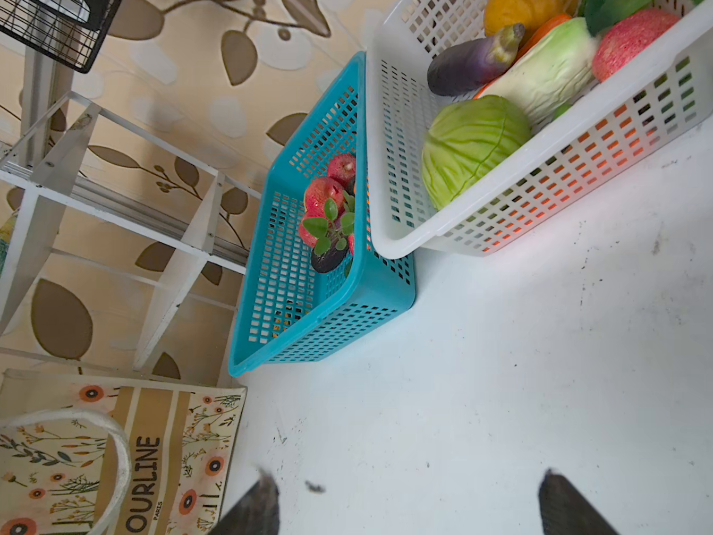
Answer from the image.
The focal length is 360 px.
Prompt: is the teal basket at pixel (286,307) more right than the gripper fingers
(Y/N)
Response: N.

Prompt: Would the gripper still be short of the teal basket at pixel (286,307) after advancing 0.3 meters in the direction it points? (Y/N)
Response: Y.

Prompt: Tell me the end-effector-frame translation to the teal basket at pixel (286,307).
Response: 0.171 meters left, 0.157 meters down, 0.384 meters forward.

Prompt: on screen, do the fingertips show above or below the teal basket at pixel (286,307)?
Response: Below.

